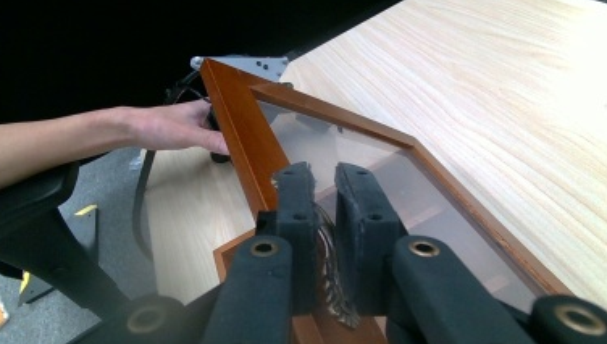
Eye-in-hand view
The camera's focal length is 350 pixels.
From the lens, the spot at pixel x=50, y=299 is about 53 in away.
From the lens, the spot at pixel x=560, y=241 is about 11 in away.
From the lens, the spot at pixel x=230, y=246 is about 14 in away.
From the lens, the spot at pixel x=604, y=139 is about 13 in away.
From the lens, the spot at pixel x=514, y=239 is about 11 in away.
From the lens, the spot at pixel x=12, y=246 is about 16 in away.
